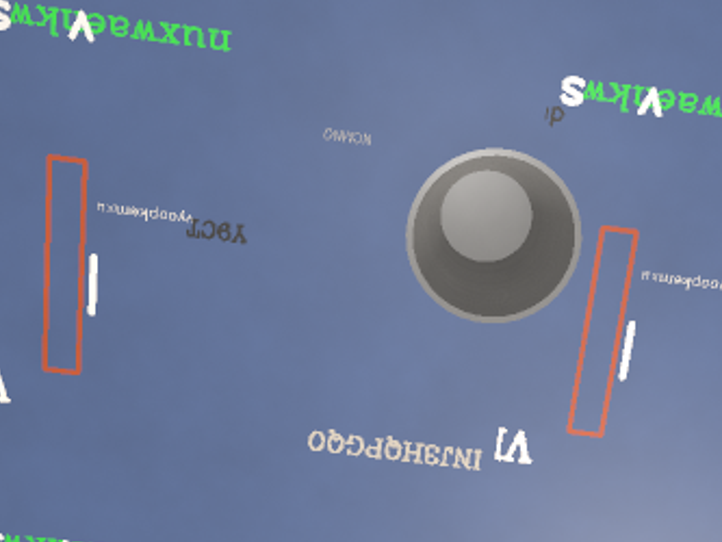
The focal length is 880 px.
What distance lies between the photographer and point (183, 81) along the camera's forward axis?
47.9cm

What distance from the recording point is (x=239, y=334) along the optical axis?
501mm

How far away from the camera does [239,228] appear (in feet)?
1.608

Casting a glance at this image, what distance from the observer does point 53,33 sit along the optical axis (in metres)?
0.482

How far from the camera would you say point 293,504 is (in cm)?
51.6

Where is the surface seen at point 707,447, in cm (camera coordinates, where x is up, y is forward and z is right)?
(-10.2, 48.5, 20.0)

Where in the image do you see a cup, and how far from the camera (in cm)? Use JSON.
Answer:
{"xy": [493, 235], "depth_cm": 47.3}

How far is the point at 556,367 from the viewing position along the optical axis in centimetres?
48.6

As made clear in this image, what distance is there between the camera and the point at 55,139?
1.613ft

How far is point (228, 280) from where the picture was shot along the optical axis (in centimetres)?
49.6
